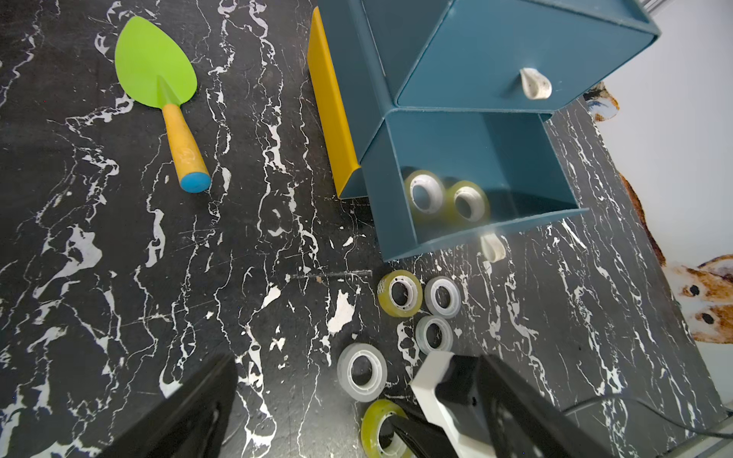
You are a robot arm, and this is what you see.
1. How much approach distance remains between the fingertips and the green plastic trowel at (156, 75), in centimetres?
25.9
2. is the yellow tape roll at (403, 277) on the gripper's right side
Yes
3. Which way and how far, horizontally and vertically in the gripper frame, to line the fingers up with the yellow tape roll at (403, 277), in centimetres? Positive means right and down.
[5.1, 9.5]
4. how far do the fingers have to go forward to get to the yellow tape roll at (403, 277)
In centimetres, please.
17.2
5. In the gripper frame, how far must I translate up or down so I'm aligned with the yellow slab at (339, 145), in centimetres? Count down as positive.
-3.6
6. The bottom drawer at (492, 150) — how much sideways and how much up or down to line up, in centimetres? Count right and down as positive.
[16.1, -2.3]
